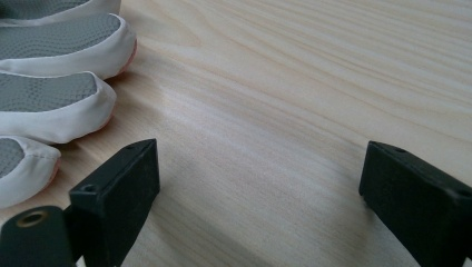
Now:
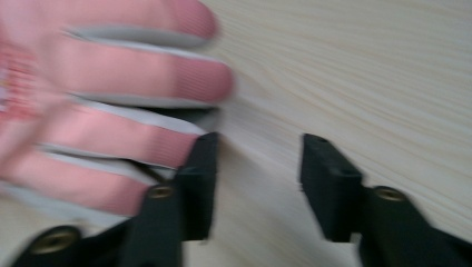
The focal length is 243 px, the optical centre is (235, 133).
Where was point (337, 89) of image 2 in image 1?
[293, 37]
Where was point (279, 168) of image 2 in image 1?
[212, 140]
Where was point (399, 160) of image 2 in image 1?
[370, 123]
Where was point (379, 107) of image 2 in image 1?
[344, 58]
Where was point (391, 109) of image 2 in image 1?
[359, 60]
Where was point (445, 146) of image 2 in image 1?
[425, 103]
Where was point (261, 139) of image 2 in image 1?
[188, 101]
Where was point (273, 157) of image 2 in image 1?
[204, 125]
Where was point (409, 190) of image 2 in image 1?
hidden
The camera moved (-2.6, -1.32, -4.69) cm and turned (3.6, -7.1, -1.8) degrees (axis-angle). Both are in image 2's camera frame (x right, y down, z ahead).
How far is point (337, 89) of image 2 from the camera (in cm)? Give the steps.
Same point in image 1: (293, 37)
Lens distortion: small
Corrected for the turn = (293, 37) rotated by (-3.6, 7.1, 1.8) degrees = (327, 53)
Disparity in y = 53 - 89 = -36 px
Pixels from centre = 53 - 133 = -80 px
Depth = (focal length · move down - pixels from centre · move ahead) / disparity = (243 · (-1.32) - (-80) · (-4.69)) / (-36) = (-320.76 - 375.2) / (-36) = -695.96 / (-36) = 19.3 cm
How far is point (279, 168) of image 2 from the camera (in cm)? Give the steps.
Same point in image 1: (212, 140)
Lens distortion: small
Corrected for the turn = (212, 140) rotated by (-3.6, 7.1, 1.8) degrees = (242, 155)
Disparity in x = 242 - 279 = -37 px
Pixels from centre = 242 - 235 = 7 px
Depth = (focal length · move right - pixels from centre · move ahead) / disparity = (243 · (-2.6) - 7 · (-4.69)) / (-37) = (-631.8 - (-32.83)) / (-37) = -598.97 / (-37) = 16.2 cm
